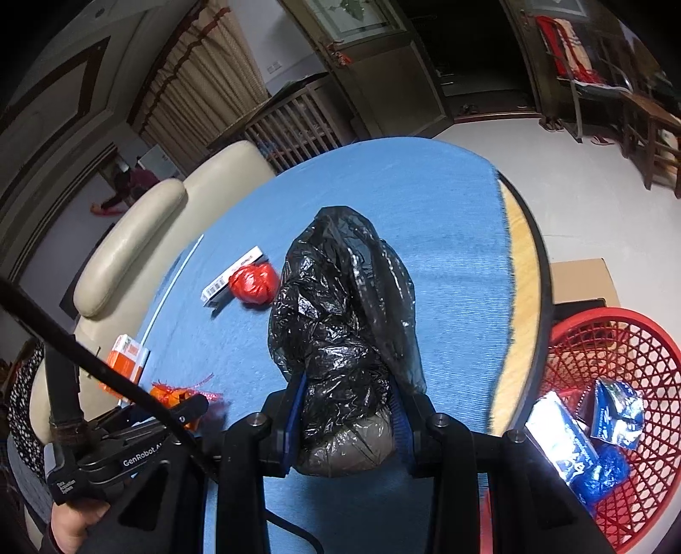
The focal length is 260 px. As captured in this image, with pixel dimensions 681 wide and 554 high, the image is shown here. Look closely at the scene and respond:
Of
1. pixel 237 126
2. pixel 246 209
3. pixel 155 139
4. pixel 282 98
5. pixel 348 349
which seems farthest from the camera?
pixel 155 139

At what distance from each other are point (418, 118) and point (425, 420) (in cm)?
225.8

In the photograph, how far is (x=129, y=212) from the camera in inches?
21.70

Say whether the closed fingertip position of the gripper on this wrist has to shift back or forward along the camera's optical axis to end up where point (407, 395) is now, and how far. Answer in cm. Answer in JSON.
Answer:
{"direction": "back", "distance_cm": 3.7}

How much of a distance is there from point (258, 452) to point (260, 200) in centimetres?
68.0

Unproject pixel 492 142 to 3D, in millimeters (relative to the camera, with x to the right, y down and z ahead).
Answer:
(1084, -1155, 1434)

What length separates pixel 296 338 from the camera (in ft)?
0.401

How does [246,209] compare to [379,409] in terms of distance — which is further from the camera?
[246,209]

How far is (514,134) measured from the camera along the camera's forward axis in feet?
4.545

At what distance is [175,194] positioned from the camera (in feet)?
2.055

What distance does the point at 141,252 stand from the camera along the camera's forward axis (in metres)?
0.577

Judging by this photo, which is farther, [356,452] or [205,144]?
[205,144]

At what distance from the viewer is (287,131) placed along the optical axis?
185.7 cm

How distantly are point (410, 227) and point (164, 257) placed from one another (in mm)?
711

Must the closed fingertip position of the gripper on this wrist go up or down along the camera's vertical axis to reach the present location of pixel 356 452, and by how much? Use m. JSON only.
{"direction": "down", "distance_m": 0.024}

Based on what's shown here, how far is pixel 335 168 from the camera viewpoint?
52.1 centimetres

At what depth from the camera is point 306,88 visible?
145.5cm

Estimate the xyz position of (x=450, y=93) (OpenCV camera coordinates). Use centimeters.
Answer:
(138.4, -270.4, 241.0)

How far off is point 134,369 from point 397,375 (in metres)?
0.497

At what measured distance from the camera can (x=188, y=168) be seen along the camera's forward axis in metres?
3.383

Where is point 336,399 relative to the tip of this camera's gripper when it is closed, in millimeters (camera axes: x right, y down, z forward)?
(-4, 4, -28)

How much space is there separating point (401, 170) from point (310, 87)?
175.3 centimetres

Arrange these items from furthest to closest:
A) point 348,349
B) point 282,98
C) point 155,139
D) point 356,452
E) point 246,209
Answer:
point 155,139 → point 282,98 → point 246,209 → point 348,349 → point 356,452

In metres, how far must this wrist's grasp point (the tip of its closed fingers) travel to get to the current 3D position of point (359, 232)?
0.072

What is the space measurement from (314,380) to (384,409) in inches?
1.25

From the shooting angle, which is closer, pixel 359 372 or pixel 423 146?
pixel 359 372

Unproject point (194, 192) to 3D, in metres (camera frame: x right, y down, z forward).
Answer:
(-0.486, -0.349, 0.698)
